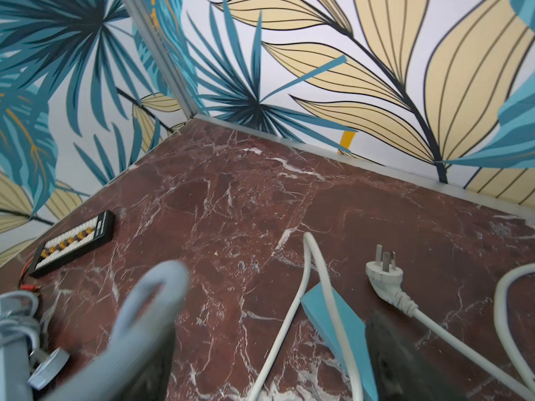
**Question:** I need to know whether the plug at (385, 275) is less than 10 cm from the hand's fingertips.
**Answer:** No.

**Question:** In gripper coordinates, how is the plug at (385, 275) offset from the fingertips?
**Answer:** Right by 11.7 cm, then down by 9.3 cm, then forward by 11.4 cm.

